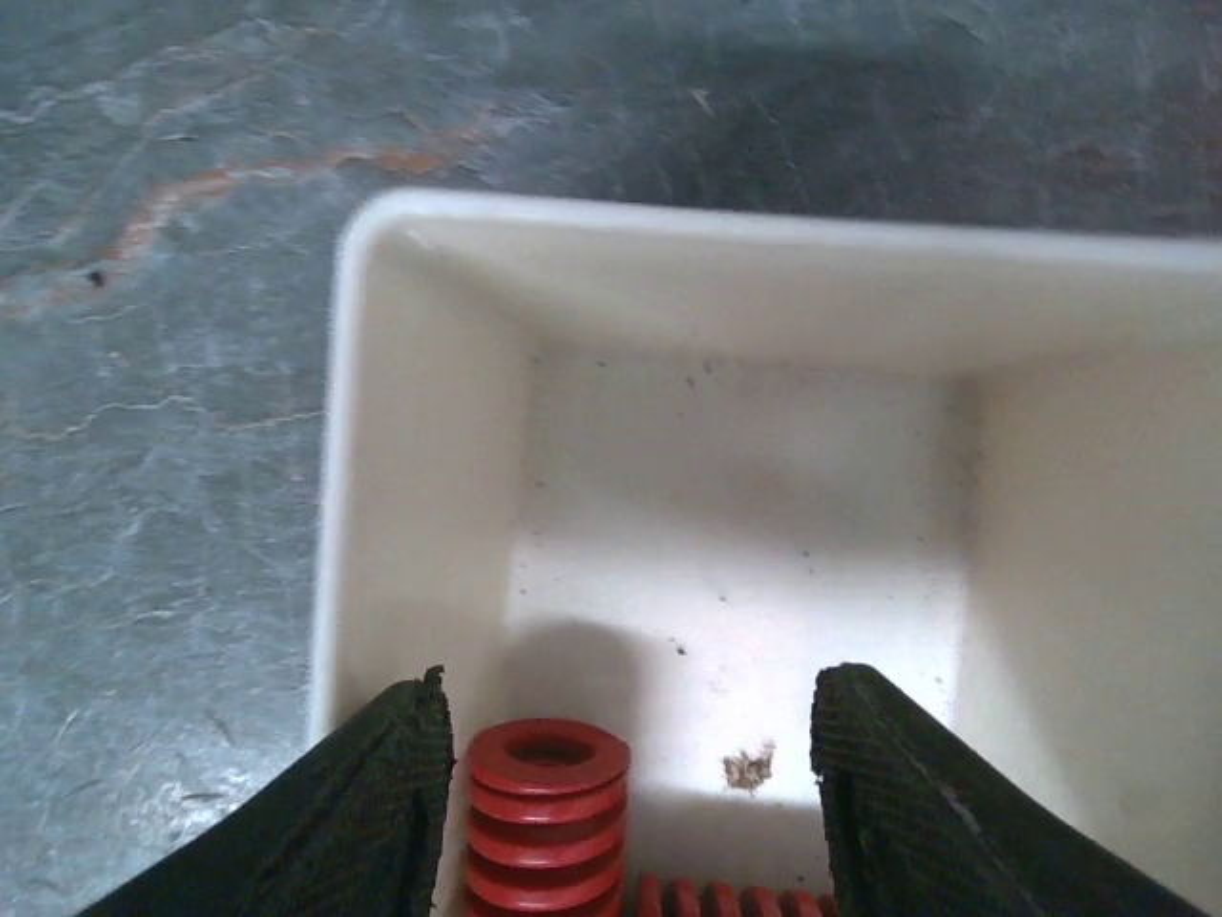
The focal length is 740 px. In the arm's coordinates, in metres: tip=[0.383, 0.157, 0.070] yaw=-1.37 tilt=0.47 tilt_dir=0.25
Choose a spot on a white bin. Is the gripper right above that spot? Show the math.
White bin: at (669, 463)
Going straight down, the gripper lands at: (623, 619)
Error right in the image ≈ 0.009 m
Error up in the image ≈ 0.031 m
Image right, in the arm's axes = (cos(yaw), sin(yaw)) = (cos(-1.37), sin(-1.37)) = (0.199, -0.980)
Image up, in the arm's axes = (-sin(yaw), cos(yaw)) = (0.980, 0.199)
Move = error right × image right + error up × image up = 0.009 × (0.199, -0.980) + 0.031 × (0.980, 0.199) = (0.032, -0.003) m
New position = tip + move = (0.383, 0.157) + (0.032, -0.003) = (0.415, 0.154) m
Distance to move = √(0.032² + (-0.003)²) = 0.032 m
Lined up (within 0.02 m)? 0.032 ≥ 0.02, so no
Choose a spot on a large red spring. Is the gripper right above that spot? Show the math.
Large red spring: at (548, 778)
Going straight down, the gripper lands at: (623, 619)
Error right in the image ≈ -0.013 m
Error up in the image ≈ -0.023 m
Image right, in the arm's axes = (cos(yaw), sin(yaw)) = (cos(-1.37), sin(-1.37)) = (0.199, -0.980)
Image up, in the arm's axes = (-sin(yaw), cos(yaw)) = (0.980, 0.199)
Move = error right × image right + error up × image up = -0.013 × (0.199, -0.980) + (-0.023) × (0.980, 0.199) = (-0.025, 0.008) m
New position = tip + move = (0.383, 0.157) + (-0.025, 0.008) = (0.358, 0.165) m
Distance to move = √((-0.025)² + 0.008²) = 0.026 m
Lined up (within 0.02 m)? 0.026 ≥ 0.02, so no
